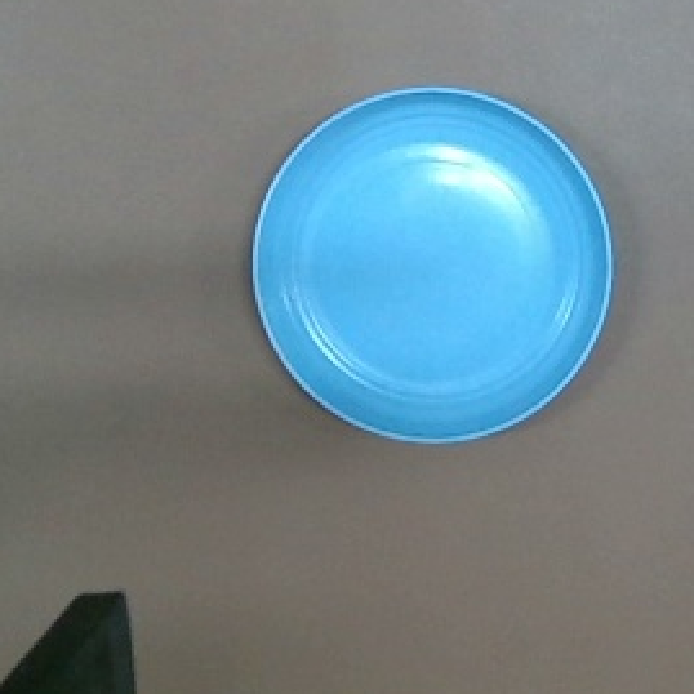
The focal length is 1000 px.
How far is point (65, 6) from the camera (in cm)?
55.8
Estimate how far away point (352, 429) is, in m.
0.581
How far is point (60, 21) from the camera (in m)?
0.559
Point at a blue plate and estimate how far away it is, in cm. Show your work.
Pixel: (432, 264)
Opposite edges: (251, 265), (612, 265)
Size in pixels = 612 - 251 = 361 px
Physical size ≈ 19.9 cm
Depth = focal length × physical size / size in pixels = 1000 × 19.9 / 361 = 55.1 cm
